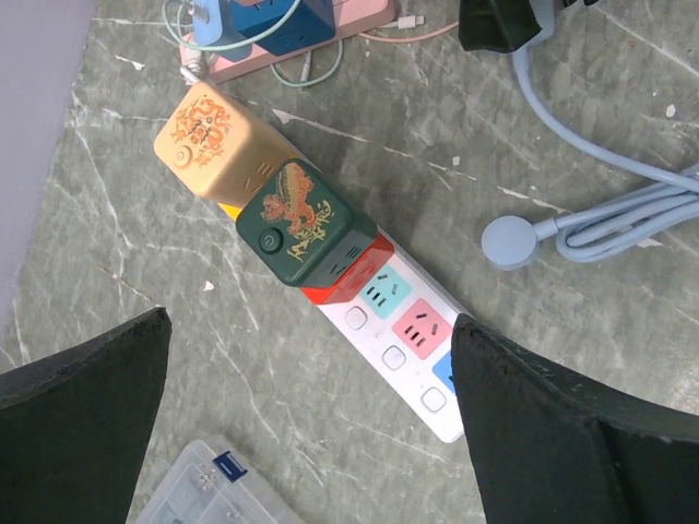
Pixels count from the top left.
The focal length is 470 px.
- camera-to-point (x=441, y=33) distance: 37.8 cm
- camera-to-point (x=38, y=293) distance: 55.3 cm
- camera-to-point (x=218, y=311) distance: 45.6 cm
